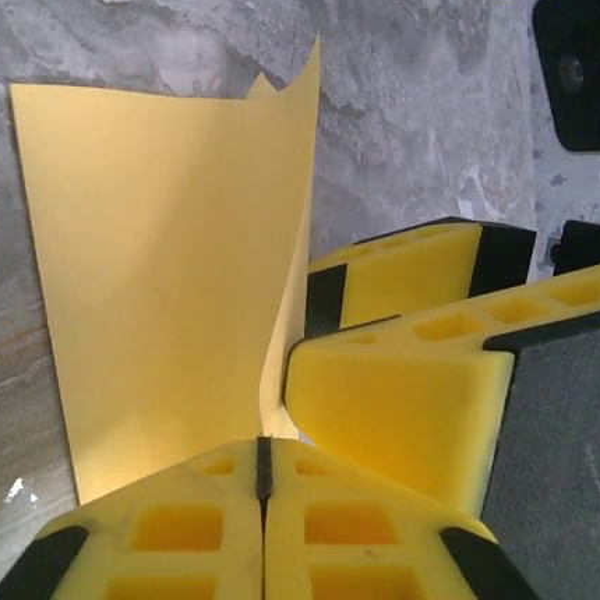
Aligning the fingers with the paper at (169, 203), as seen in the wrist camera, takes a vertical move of 0.03 meters up.
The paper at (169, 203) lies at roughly 0.12 meters from the camera.
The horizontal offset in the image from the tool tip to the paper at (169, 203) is 0.02 meters left.
